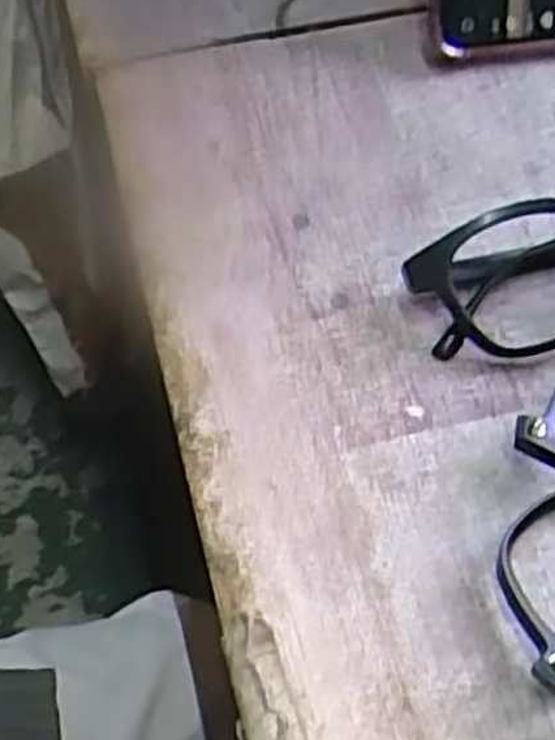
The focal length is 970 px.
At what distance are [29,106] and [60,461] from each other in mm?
707

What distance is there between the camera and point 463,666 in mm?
260

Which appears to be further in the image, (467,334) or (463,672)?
(467,334)

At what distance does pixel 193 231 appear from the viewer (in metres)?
0.343

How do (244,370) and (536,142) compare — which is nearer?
(244,370)

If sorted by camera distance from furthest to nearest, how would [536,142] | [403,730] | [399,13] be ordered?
1. [399,13]
2. [536,142]
3. [403,730]

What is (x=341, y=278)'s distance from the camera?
0.336m

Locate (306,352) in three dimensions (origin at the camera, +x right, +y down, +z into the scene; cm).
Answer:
(1.0, -0.5, 31.9)

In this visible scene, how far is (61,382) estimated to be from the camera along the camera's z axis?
953mm

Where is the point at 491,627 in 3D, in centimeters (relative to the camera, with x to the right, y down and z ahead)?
(6.0, 7.3, 26.6)

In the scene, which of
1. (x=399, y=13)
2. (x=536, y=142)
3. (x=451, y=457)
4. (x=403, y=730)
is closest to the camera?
(x=403, y=730)

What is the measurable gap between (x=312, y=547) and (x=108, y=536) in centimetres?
83.2

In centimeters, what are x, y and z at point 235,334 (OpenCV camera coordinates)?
(-1.4, -1.1, 32.4)

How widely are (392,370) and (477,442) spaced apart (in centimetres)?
3.7

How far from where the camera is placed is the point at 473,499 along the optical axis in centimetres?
28.9

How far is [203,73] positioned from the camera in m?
0.392

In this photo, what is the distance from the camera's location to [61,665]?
1.497 feet

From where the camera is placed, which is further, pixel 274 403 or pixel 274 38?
pixel 274 38

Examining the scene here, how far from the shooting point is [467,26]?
38.4cm

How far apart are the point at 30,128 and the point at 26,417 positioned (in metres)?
0.724

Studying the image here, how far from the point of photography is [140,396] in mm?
1094

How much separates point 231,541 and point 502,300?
0.412 ft

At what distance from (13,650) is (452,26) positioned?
1.110 feet
